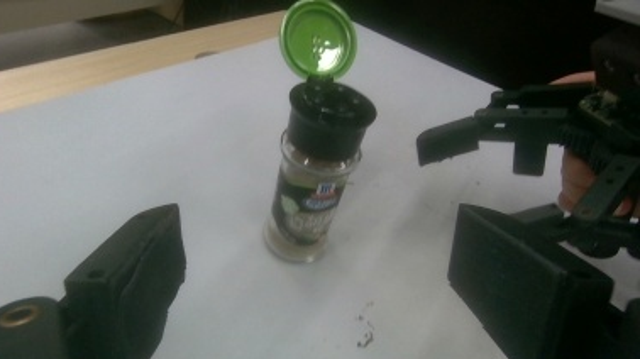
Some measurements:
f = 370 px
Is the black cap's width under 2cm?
No

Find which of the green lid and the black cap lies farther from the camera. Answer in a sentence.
The green lid is the more distant one.

